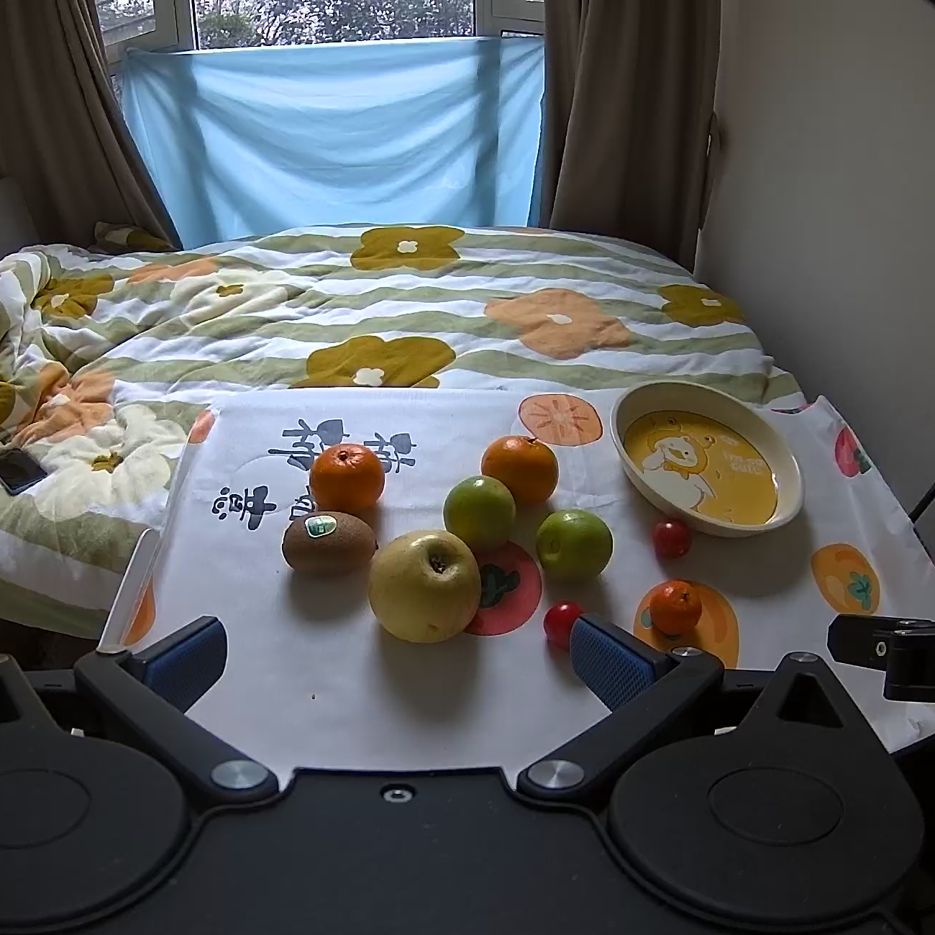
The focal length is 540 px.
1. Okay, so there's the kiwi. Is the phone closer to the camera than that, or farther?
farther
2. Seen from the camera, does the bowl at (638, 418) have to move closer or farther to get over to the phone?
farther
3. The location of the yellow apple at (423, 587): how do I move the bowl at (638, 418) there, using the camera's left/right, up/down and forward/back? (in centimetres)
left: 22.1, down: 13.1 and back: 17.5
